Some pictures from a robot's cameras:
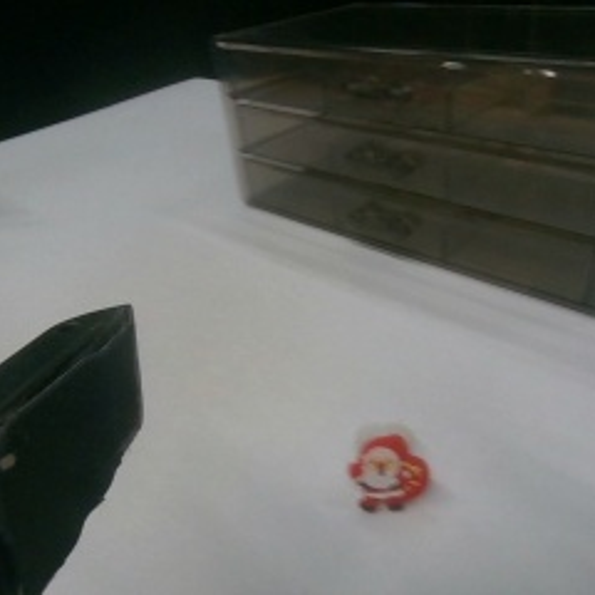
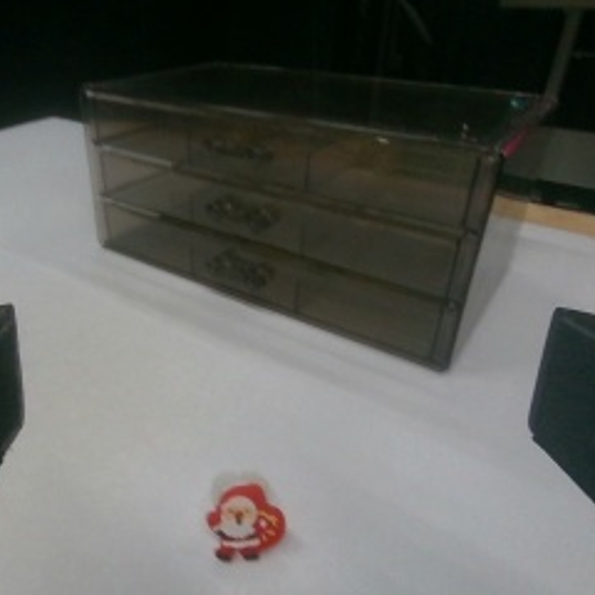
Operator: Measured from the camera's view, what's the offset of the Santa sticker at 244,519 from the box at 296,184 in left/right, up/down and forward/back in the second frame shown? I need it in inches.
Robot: 1.1in to the left, then 4.9in down, then 3.4in back
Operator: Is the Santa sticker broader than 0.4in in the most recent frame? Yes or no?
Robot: yes
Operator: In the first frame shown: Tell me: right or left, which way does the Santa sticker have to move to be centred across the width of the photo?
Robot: left
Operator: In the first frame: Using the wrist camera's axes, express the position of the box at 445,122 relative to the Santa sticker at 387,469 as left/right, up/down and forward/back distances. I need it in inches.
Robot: 1.2in to the right, then 5.2in up, then 2.8in forward
